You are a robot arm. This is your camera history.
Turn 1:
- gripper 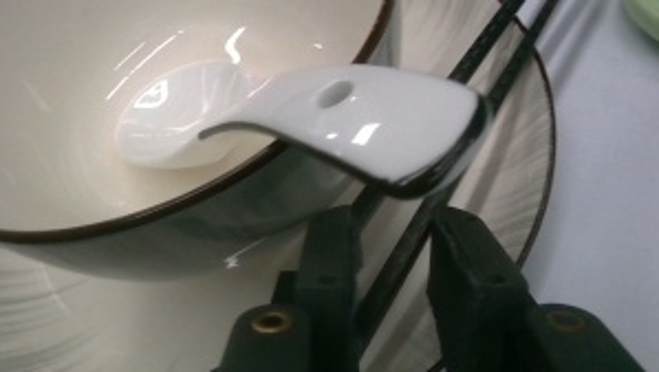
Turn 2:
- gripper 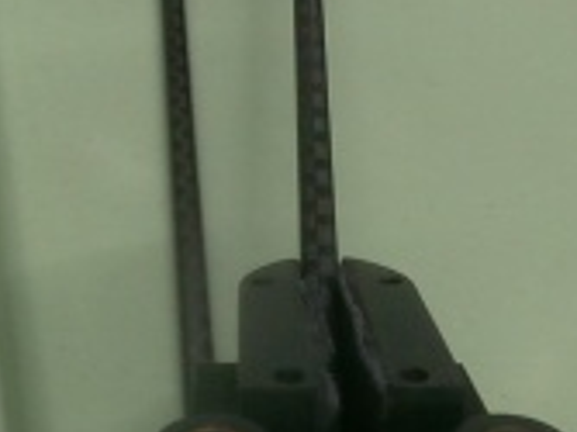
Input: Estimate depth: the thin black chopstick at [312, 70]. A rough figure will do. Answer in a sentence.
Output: The thin black chopstick at [312, 70] sits about 12 cm away.
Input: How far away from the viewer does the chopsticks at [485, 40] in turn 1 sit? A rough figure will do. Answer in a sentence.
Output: The depth is 14 cm.
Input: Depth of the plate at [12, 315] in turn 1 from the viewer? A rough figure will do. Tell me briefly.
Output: Looks like 14 cm.
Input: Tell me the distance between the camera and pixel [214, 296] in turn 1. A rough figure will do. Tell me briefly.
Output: Depth: 14 cm.
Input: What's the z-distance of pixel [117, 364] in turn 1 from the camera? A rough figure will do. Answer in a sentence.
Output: It's about 13 cm away.
